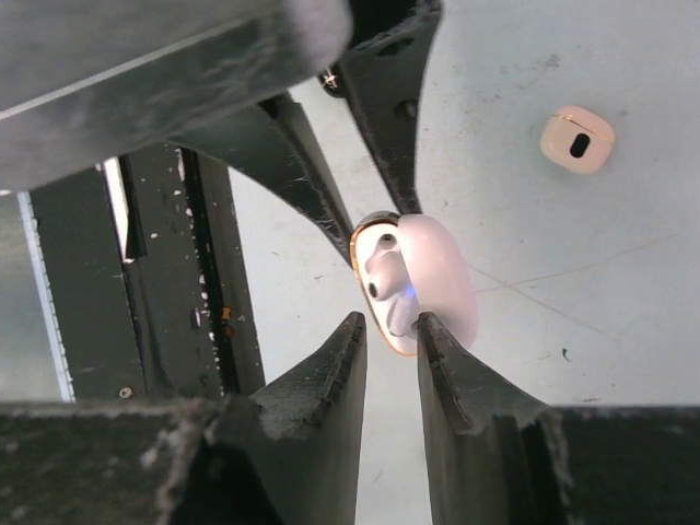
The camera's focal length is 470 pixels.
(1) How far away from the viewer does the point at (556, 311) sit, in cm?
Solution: I'd estimate 37.8 cm.
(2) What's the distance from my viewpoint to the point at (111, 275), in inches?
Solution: 15.2 in or so.
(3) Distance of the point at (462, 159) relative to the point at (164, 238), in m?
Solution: It's about 0.244 m.
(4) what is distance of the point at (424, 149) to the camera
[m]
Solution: Looks like 0.371 m.
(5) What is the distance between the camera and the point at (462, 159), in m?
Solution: Around 0.370 m.
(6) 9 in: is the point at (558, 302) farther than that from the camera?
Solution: yes
